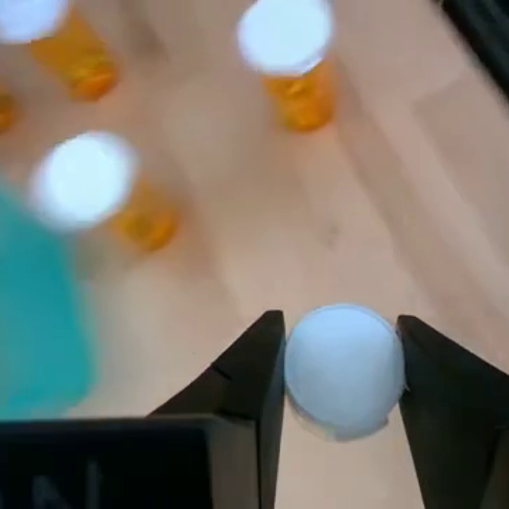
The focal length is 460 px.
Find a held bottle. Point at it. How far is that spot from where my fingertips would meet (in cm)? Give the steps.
Where the fingertips would meet: pixel (348, 340), depth ≈ 11.0 cm
Held bottle: pixel (342, 369), depth ≈ 9.4 cm
Ahead = object depth - fingertip depth = 9.4 - 11.0 = -1.6 cm
Right of the fingertips ≈ -0.3 cm
Down from the fingertips ≈ 0.3 cm
Distance = √(ahead² + right² + down²) = √((-1.6)² + (-0.3)² + 0.3²) = 1.7 cm
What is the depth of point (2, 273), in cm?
28.4
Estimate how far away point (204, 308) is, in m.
0.26
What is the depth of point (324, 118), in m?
0.27
